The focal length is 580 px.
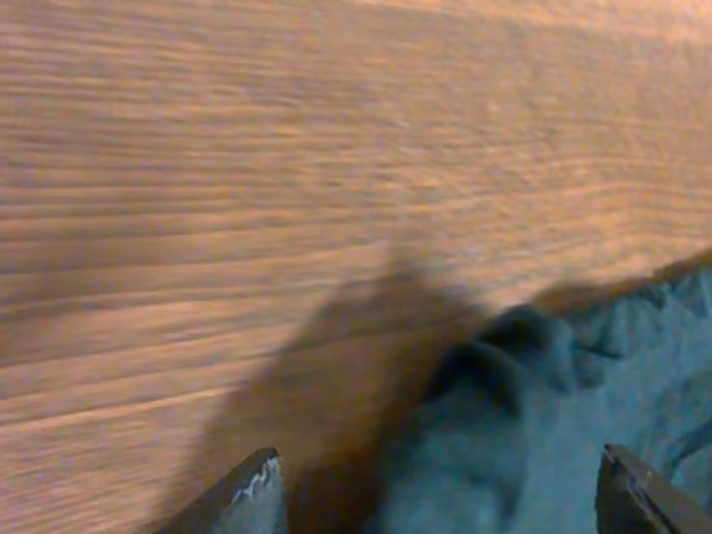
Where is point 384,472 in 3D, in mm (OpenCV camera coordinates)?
(8, 53, 149)

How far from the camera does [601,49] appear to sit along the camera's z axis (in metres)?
0.21

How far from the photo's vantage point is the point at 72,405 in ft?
0.45

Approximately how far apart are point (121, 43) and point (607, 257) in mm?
163

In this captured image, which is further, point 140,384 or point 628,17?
point 628,17

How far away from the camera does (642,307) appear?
201 millimetres

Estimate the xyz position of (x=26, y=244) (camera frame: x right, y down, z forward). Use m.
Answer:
(-0.071, -0.005, 0.139)

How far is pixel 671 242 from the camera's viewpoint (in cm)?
21.3

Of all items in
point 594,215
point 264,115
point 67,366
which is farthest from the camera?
point 594,215

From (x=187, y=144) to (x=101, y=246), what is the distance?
1.28 inches

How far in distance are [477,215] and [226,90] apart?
81 millimetres

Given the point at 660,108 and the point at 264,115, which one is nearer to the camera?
the point at 264,115

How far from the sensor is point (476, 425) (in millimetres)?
149

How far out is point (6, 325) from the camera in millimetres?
135

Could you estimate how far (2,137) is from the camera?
14.0 cm

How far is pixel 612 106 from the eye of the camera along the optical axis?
8.36 inches

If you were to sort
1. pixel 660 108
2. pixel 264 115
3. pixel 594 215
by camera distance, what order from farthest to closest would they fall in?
pixel 660 108
pixel 594 215
pixel 264 115

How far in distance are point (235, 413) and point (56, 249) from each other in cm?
5.5

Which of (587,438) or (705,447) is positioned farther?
(705,447)

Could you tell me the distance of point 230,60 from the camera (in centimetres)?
16.2

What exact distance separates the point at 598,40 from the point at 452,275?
118 millimetres

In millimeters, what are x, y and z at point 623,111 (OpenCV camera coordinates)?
(104, -61, 214)
